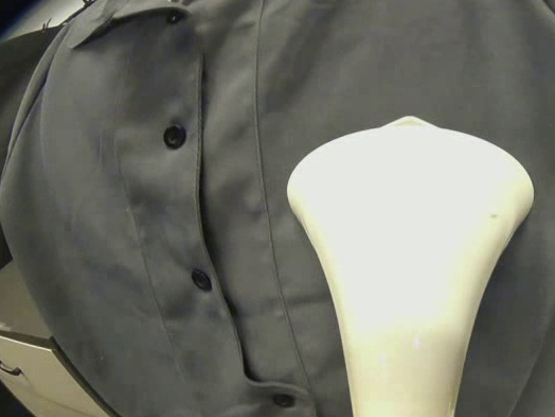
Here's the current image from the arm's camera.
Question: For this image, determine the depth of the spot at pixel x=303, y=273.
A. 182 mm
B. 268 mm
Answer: A

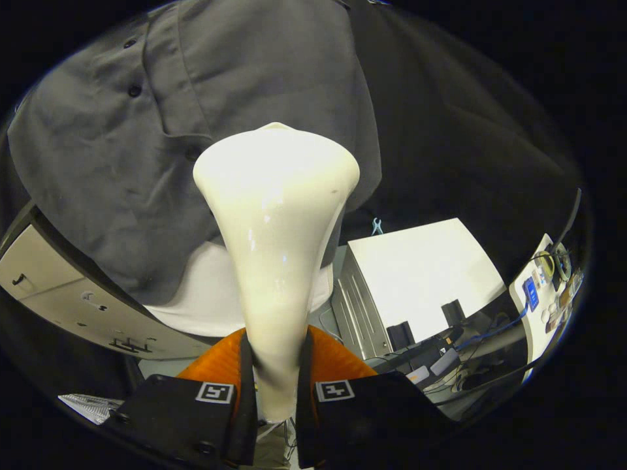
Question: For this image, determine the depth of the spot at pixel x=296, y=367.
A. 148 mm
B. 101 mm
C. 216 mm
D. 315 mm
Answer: B

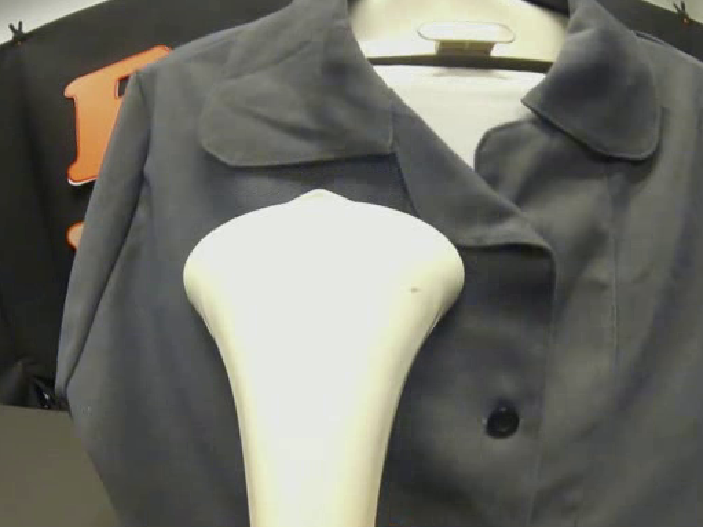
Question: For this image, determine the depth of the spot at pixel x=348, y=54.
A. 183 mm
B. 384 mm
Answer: A

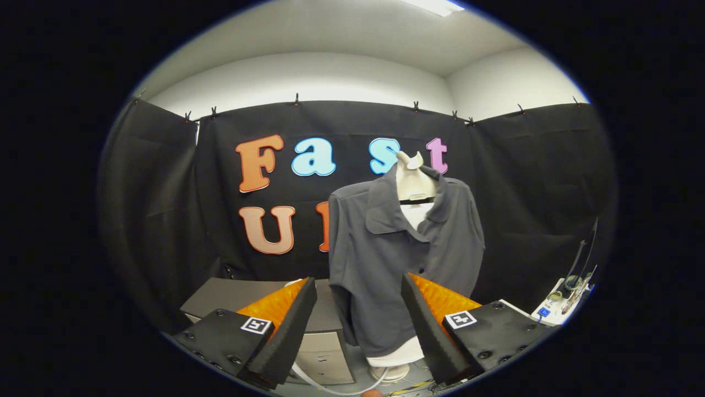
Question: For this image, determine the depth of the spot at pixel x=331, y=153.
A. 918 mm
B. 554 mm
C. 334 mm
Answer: A

